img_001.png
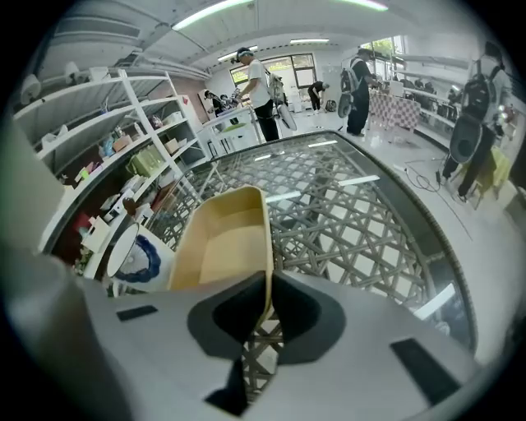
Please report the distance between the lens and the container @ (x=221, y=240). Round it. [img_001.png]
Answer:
15 cm
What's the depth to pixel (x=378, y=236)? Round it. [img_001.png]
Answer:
13 cm
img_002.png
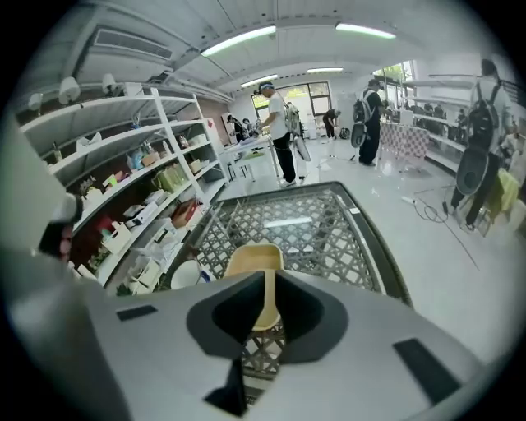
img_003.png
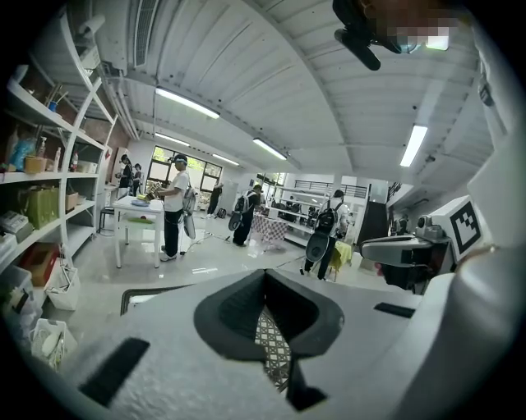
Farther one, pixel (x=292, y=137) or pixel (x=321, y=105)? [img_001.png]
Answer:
Pixel (x=321, y=105)
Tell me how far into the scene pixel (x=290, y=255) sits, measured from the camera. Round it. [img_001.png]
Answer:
15 cm
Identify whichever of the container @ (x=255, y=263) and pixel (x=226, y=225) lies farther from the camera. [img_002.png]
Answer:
Pixel (x=226, y=225)
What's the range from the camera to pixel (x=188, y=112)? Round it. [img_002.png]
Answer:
199 cm
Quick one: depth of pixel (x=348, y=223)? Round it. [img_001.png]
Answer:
16 cm
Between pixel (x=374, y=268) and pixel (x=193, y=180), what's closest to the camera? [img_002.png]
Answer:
Pixel (x=374, y=268)
